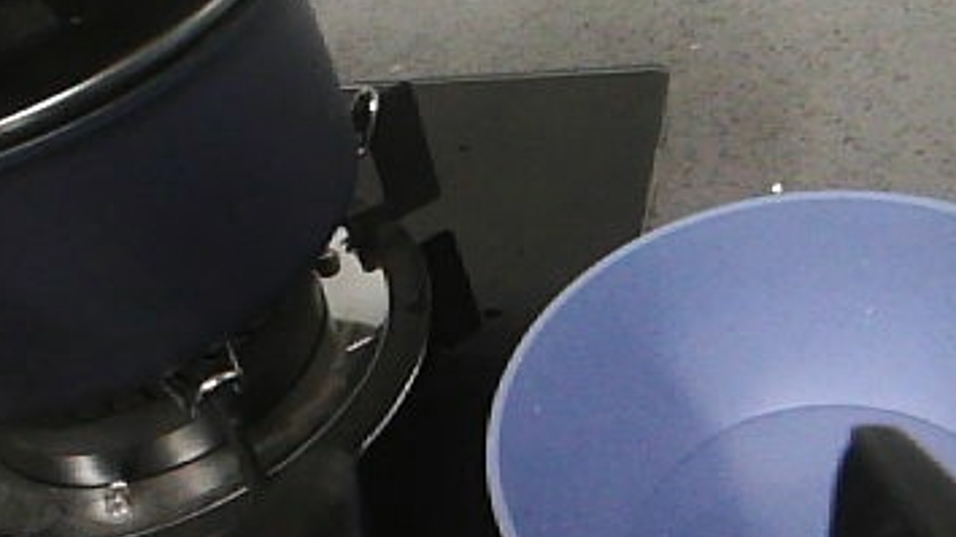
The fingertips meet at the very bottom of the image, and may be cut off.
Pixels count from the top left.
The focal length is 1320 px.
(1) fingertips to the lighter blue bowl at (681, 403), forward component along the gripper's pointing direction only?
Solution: 21.7 centimeters
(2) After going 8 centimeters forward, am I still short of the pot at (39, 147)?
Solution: yes
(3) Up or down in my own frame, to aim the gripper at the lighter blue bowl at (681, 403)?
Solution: down
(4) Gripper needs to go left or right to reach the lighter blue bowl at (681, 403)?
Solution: right
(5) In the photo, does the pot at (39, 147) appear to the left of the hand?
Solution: yes
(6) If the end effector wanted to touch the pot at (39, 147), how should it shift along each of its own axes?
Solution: left by 12.2 centimeters, then down by 2.7 centimeters, then forward by 18.0 centimeters
